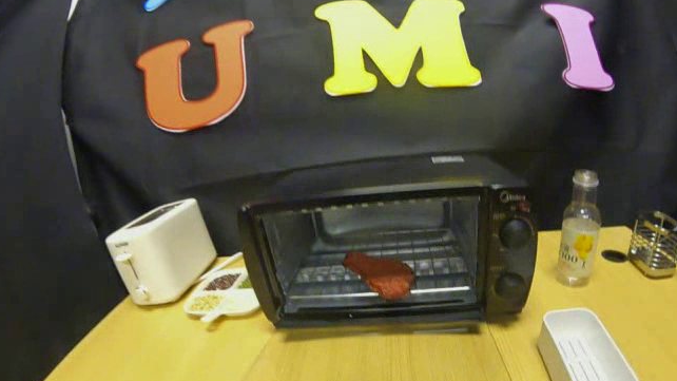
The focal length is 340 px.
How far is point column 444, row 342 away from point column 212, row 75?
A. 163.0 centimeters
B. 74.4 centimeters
B
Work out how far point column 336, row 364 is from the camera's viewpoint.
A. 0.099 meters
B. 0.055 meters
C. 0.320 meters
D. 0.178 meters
C
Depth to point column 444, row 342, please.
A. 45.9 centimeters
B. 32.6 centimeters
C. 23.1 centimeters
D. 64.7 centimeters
B
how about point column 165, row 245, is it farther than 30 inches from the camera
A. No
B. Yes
A
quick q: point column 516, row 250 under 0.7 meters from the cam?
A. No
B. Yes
B
